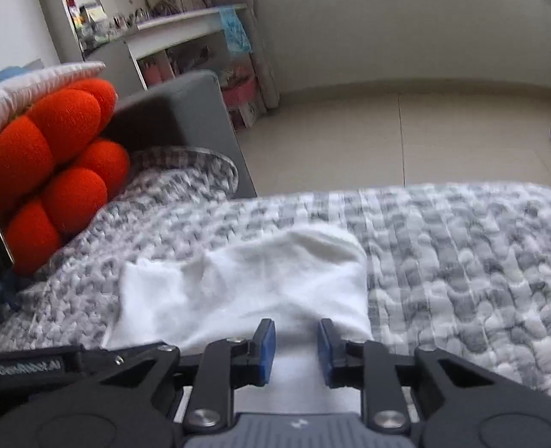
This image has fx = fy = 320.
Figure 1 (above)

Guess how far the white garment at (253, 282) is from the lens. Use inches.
8.1 inches
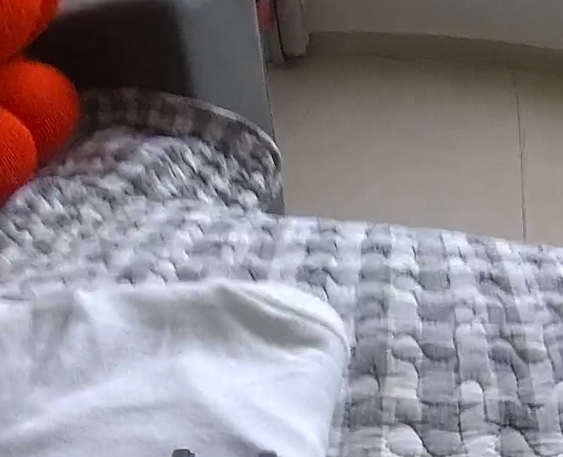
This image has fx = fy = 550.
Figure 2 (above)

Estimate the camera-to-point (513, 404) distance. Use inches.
8.4 inches
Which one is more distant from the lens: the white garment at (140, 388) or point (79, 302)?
point (79, 302)
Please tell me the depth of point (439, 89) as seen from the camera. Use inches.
63.5 inches
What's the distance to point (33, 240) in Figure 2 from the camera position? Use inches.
15.0 inches
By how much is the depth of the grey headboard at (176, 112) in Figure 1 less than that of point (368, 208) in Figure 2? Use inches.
23.5 inches
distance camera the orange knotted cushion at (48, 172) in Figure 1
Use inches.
16.6 inches
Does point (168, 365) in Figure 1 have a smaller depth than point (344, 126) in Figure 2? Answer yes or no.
yes
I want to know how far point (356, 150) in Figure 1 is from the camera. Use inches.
50.0 inches
